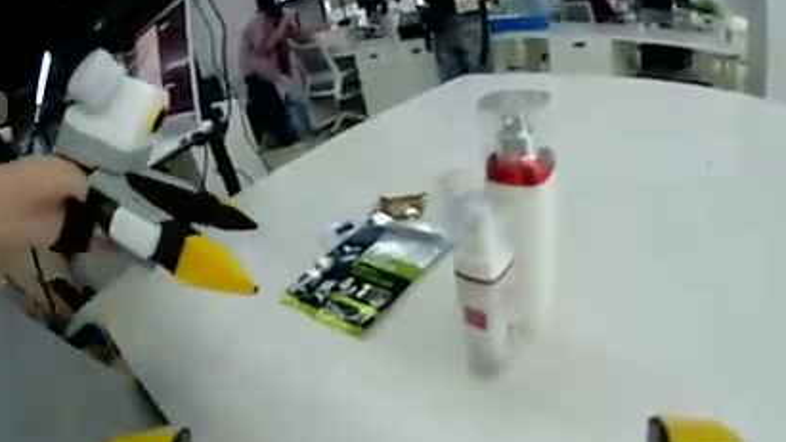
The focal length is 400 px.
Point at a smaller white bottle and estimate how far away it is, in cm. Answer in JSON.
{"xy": [480, 247], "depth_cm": 21.1}
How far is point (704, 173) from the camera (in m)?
0.430
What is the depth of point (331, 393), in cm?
26.9
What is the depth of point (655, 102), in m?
0.707
